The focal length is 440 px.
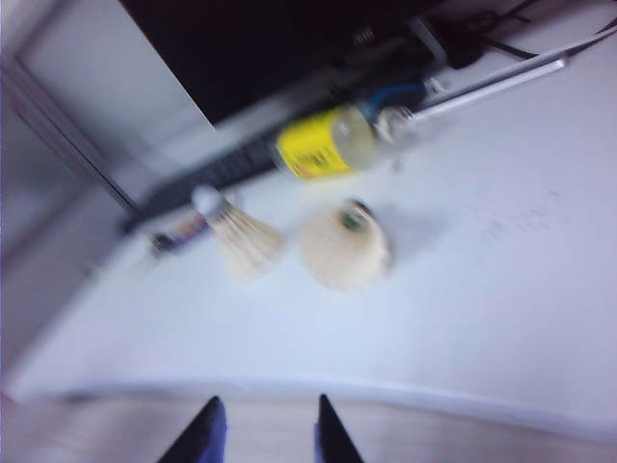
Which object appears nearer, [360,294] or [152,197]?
[360,294]

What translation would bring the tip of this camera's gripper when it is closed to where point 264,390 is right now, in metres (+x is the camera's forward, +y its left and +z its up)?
(0.226, 0.027, -0.080)

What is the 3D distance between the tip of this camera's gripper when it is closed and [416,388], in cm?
14.8

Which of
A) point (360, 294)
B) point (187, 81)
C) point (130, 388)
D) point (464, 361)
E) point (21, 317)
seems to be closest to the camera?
point (464, 361)

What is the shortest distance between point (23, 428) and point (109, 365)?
0.743 feet

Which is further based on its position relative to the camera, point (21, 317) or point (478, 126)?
point (21, 317)

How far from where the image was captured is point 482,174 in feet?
1.077

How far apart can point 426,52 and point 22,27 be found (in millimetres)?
725

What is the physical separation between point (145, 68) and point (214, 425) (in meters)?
0.798

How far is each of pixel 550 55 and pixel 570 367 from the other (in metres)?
0.311

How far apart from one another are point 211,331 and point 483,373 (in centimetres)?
24.2

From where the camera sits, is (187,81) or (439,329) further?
(187,81)

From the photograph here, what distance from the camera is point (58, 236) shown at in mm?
889

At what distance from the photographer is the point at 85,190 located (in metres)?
0.957

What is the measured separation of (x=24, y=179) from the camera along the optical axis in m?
0.871

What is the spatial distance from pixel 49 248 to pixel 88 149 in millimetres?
223

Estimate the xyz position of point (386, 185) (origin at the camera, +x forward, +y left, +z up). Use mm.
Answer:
(399, -66, 40)

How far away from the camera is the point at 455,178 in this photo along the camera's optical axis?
0.343m

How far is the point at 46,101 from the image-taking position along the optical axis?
0.886 meters

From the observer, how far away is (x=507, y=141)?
34.3cm

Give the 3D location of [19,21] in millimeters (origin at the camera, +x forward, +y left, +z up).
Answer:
(775, 523, 370)

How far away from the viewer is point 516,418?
0.194 m

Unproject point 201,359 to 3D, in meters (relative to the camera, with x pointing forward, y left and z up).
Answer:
(0.356, 0.091, -0.105)

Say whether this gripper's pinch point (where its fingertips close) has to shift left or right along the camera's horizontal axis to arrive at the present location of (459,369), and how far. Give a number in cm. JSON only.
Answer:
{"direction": "right", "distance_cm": 8.0}

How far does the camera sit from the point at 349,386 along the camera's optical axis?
0.254 metres

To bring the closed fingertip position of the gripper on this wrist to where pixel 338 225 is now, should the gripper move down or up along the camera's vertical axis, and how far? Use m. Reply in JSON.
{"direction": "up", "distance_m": 0.041}

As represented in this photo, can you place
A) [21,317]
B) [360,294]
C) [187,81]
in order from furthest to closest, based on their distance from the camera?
1. [21,317]
2. [187,81]
3. [360,294]
